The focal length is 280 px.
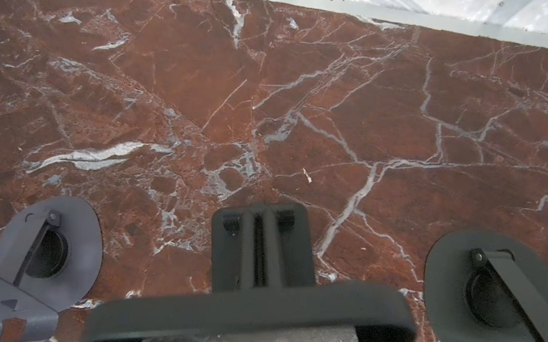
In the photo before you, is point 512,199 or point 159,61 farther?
point 159,61

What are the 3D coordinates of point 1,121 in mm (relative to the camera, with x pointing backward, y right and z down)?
(-239, -247, -42)

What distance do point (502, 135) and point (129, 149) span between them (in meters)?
0.30

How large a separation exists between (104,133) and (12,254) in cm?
10.7

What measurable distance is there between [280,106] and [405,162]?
0.11 m

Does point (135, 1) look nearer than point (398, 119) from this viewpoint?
No

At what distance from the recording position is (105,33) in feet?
0.90

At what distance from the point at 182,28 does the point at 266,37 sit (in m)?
0.08

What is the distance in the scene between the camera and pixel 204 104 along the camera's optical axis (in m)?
0.24

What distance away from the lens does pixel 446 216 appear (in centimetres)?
21.3

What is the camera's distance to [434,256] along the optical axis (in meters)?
0.20

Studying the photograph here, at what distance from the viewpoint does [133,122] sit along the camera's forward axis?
0.24m

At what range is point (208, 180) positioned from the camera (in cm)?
22.1

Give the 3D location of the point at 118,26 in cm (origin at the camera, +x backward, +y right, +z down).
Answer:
(-27.7, -15.5, -13.3)

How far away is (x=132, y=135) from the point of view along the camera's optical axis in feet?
0.77

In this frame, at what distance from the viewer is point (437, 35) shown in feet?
0.89

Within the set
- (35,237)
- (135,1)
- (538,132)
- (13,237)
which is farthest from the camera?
(135,1)
